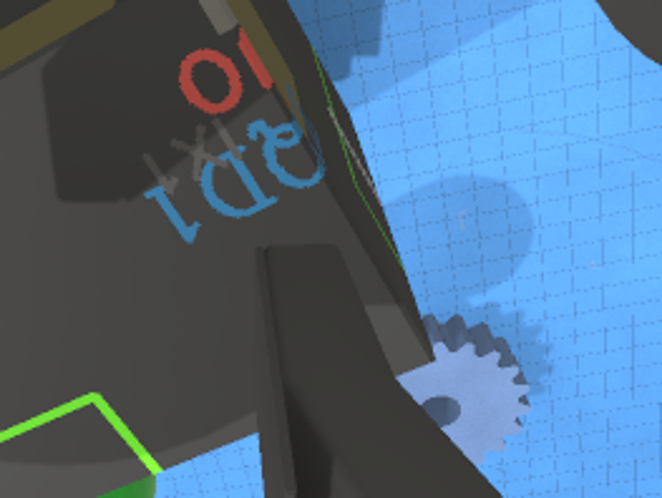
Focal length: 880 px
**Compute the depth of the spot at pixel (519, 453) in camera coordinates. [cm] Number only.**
30.2

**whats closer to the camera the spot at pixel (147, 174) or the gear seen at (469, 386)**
spot at pixel (147, 174)

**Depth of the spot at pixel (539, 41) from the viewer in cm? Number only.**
22.1

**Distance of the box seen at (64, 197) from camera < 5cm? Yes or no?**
No.

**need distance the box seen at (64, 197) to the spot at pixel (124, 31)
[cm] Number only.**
2.7

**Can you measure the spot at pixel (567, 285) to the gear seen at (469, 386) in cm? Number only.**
3.9

